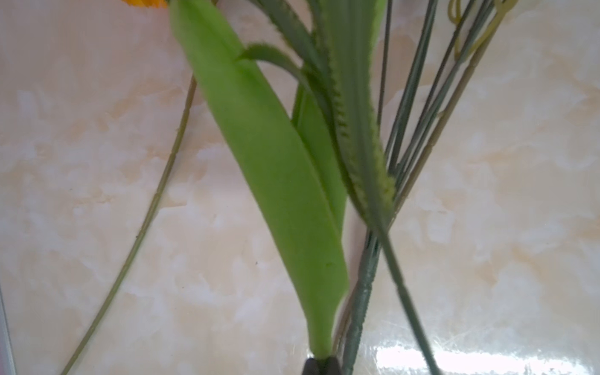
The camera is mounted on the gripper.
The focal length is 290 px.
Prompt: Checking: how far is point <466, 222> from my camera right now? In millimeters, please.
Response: It's 144 millimeters away.

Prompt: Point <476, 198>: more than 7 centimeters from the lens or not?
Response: yes

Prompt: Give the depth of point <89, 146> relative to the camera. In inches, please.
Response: 7 inches, roughly.

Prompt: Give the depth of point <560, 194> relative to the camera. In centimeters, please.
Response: Somewhere near 13 centimeters.

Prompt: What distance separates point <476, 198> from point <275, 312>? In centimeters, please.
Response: Around 13 centimeters.

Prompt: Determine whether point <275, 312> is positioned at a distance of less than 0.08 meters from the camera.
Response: no

